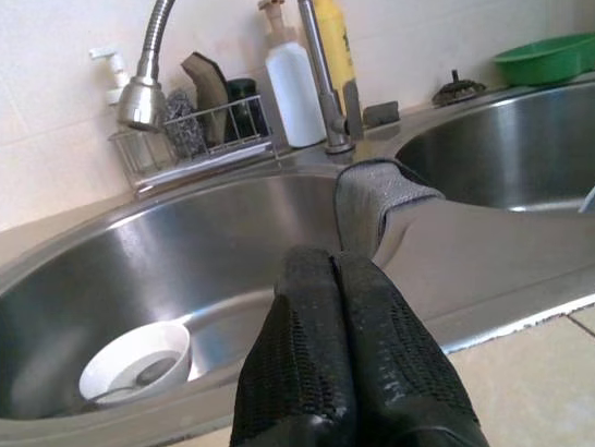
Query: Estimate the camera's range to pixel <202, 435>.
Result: 17.8 centimetres
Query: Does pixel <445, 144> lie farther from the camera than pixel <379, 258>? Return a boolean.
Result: true
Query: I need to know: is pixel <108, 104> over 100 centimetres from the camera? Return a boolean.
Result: false
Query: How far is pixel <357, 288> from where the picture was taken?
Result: 7.6 centimetres
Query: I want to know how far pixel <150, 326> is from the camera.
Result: 50.0 centimetres
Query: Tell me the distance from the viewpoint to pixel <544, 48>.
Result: 63.9 centimetres
